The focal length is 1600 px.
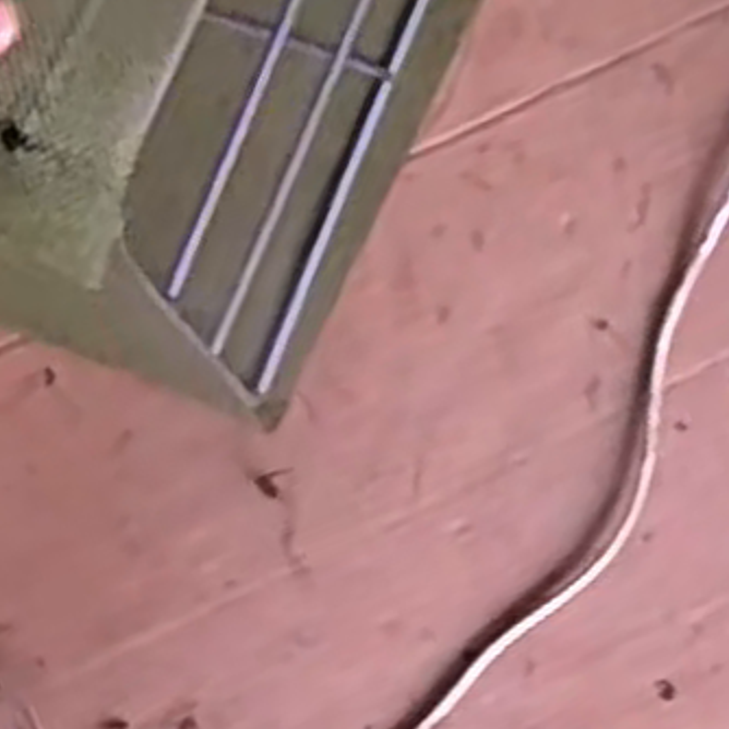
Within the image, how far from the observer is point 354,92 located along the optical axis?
62.3 cm

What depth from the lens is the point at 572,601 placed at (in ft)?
1.88

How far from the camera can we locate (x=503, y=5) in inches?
24.91

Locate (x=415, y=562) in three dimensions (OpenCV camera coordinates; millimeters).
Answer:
(19, 72, 582)

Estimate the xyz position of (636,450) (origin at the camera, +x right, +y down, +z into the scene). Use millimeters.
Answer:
(100, 32, 583)

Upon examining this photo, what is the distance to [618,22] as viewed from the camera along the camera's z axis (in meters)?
0.63

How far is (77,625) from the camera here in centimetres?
58.3

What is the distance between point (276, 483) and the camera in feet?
1.93

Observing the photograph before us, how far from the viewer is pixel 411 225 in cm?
61.6

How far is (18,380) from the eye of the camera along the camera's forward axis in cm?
60.9

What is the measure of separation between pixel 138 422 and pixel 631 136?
0.712ft

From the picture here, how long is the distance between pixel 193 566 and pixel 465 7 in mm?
241

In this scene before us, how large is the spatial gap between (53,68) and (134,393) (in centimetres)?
26.7

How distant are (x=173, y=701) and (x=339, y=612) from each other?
0.07m

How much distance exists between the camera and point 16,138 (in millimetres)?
348

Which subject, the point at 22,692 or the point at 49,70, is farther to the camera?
the point at 22,692

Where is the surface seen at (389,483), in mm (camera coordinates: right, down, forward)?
(9, 44, 587)

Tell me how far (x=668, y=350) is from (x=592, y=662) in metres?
0.12

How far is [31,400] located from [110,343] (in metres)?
0.04

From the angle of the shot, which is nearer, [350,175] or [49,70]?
[49,70]
